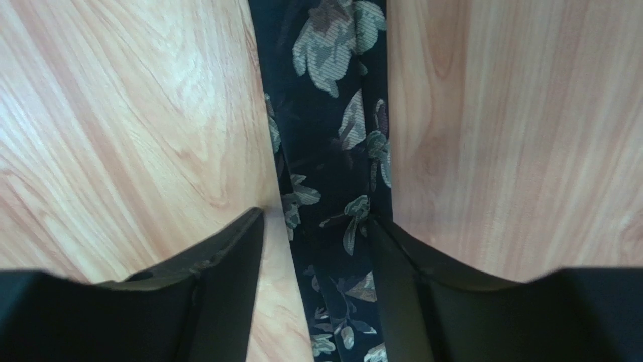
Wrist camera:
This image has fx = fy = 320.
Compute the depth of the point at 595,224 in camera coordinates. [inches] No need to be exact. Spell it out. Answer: Six inches
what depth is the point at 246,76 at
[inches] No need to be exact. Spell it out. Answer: Five inches
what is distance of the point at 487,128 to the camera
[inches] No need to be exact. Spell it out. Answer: Five inches
